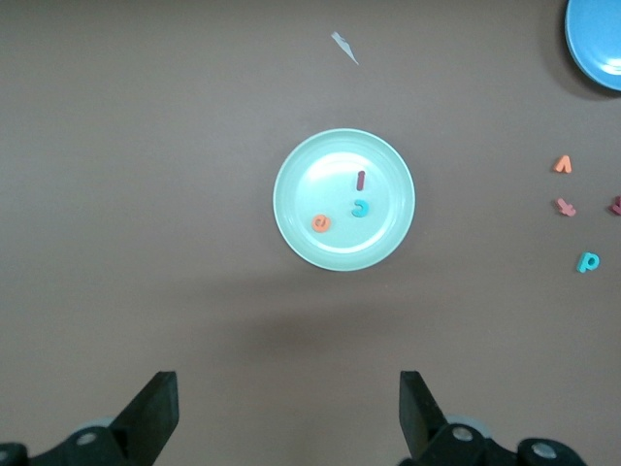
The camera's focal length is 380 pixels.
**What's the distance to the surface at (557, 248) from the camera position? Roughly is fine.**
The z-distance from the camera to the surface at (557, 248) is 56 centimeters.

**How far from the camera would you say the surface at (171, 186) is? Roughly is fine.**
The camera is separated from the surface at (171, 186) by 54 centimeters.

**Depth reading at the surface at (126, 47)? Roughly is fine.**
From where the picture was taken, the surface at (126, 47) is about 52 centimeters away.

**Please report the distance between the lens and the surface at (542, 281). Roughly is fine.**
The depth of the surface at (542, 281) is 57 centimeters.

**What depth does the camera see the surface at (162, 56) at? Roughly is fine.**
The surface at (162, 56) has a depth from the camera of 52 centimeters.

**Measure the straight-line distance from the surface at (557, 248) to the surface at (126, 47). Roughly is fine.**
The segment joining the surface at (557, 248) and the surface at (126, 47) has a length of 69 centimeters.

